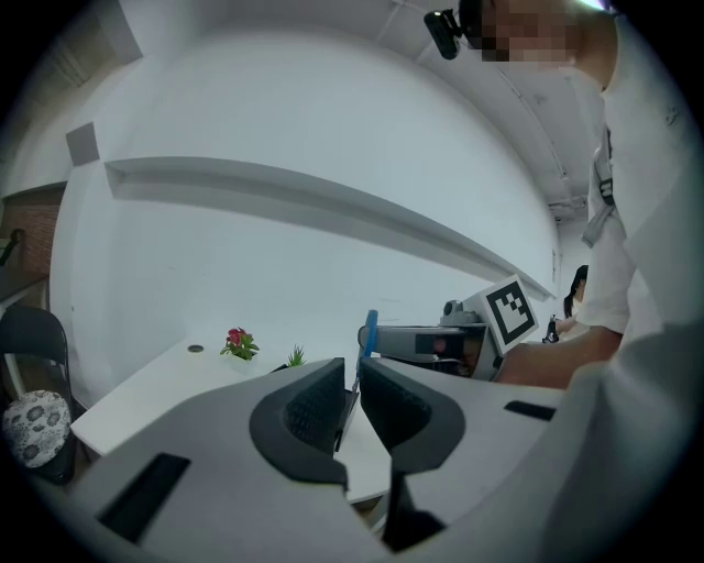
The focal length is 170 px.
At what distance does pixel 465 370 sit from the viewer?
13.7cm

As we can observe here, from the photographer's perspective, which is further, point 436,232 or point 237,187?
point 436,232

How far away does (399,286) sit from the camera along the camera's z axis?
0.825 metres

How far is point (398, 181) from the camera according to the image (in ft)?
2.052

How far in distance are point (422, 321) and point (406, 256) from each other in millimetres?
385

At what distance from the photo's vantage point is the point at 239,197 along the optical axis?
572 millimetres

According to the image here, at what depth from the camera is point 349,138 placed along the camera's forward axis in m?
0.555

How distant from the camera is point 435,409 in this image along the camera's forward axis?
45 mm

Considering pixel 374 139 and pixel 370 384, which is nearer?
pixel 370 384

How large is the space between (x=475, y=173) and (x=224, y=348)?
5.145ft

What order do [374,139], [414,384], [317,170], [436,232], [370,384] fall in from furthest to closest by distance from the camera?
[436,232] → [374,139] → [317,170] → [370,384] → [414,384]

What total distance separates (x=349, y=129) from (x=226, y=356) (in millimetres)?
1038

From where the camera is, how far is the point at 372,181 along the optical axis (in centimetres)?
58.8

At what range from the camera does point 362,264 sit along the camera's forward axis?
75.6 cm

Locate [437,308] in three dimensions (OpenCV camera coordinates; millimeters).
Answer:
(509, 173, 919)

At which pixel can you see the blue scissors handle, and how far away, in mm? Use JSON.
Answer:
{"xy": [372, 330], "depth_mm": 159}

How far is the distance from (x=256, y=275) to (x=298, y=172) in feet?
1.400

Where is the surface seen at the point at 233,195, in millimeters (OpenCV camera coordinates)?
(-493, -353, 564)
